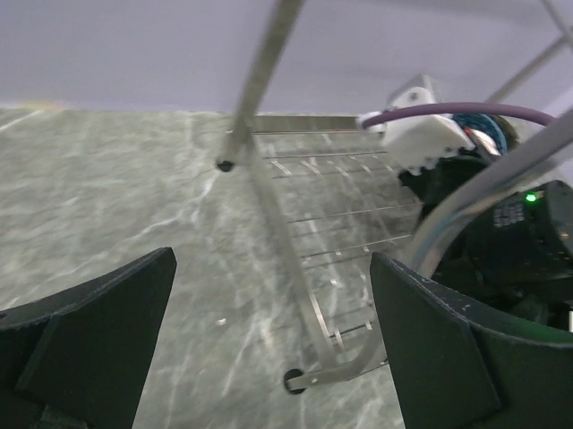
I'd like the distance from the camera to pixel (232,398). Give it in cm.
32.0
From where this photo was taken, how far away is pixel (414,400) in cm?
9.8
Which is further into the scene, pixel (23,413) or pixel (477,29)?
pixel (477,29)
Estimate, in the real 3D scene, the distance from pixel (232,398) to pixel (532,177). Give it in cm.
29.8
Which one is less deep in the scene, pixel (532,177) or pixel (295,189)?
pixel (532,177)
